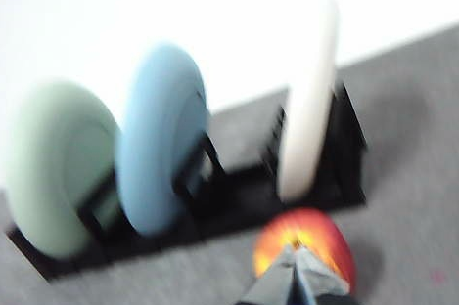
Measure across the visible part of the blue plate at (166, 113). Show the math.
Real span ≈ 18.5 cm
Opposite edges: (136, 230), (183, 51)
Apparent span = √((183 − 136)² + (230 − 51)²) = 185 px
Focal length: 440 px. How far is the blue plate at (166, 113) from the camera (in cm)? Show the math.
Distance = focal length × real span ÷ apparent span = 440 × 18.5 ÷ 185 = 44.0 cm
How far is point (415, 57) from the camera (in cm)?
67.0
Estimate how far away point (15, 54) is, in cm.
81.5
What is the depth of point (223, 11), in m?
0.741
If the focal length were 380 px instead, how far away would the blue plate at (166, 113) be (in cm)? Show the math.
Distance = focal length × real span ÷ apparent span = 380 × 18.5 ÷ 185 = 38.0 cm
